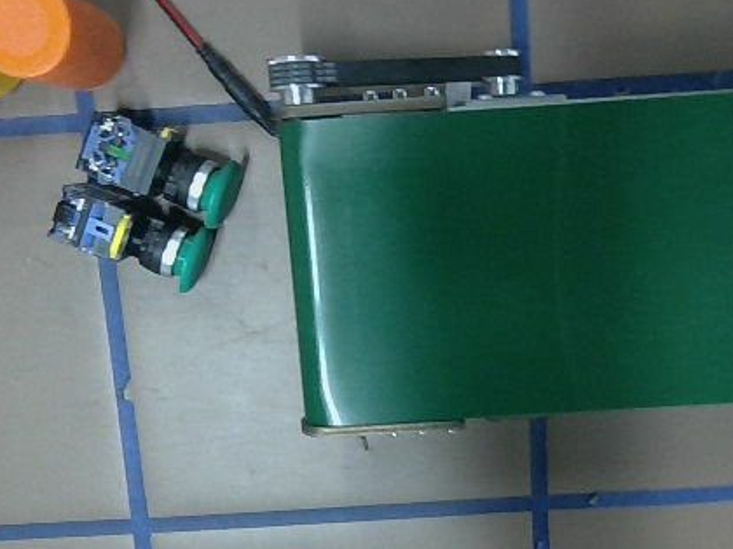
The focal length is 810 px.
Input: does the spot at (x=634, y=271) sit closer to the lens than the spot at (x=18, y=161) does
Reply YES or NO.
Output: YES
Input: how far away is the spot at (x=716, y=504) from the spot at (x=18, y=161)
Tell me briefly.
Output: It's about 454 mm.
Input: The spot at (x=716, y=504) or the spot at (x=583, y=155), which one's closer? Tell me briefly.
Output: The nearer one is the spot at (x=583, y=155).
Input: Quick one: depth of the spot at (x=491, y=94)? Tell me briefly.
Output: 406 mm from the camera.
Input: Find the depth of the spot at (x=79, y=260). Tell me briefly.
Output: It's about 461 mm away.
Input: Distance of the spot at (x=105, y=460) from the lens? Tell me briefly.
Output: Its depth is about 480 mm.
